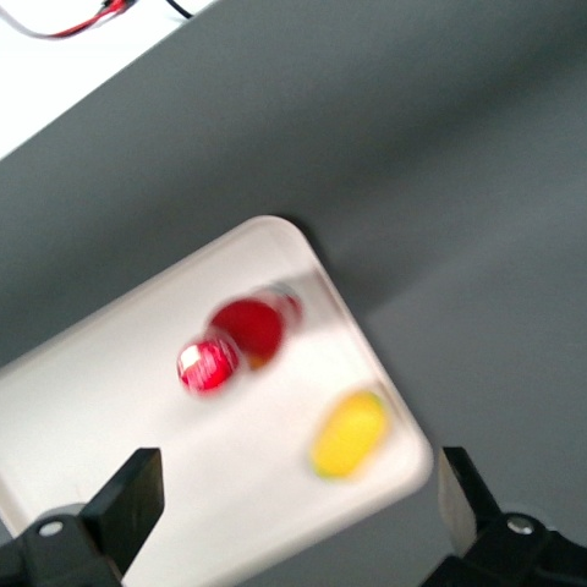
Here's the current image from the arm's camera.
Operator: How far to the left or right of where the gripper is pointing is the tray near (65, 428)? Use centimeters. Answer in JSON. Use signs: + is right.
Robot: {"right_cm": -22.9}
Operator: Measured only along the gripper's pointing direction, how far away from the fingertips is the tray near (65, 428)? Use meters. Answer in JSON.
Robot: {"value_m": 0.258}
